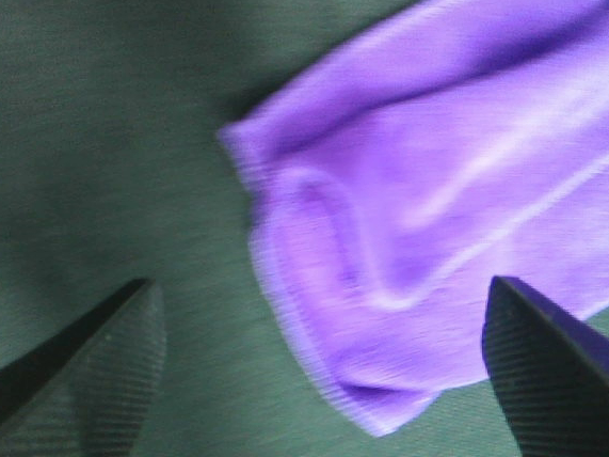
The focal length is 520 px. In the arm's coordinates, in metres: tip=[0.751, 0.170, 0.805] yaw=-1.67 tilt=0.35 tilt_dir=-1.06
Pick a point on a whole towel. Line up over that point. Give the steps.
Whole towel: pixel (481, 139)
Where the gripper would land: (263, 234)
Offset right in the picture ≈ 0.086 m
Offset up in the picture ≈ 0.034 m
Picture right, in the arm's axes = (cos(yaw), sin(yaw)) = (cos(-1.67), sin(-1.67)) = (-0.099, -0.995)
Picture up, in the arm's axes = (-sin(yaw), cos(yaw)) = (0.995, -0.099)
Move = offset right × picture right + offset up × picture up = 0.086 × (-0.099, -0.995) + 0.034 × (0.995, -0.099) = (0.025, -0.089) m
Goal = tip + move = (0.751, 0.170) + (0.025, -0.089) = (0.776, 0.081) m
Distance to move = √(0.025² + (-0.089)²) = 0.092 m
Lined up before moving (within 0.02 m)? 0.092 ≥ 0.02, so no
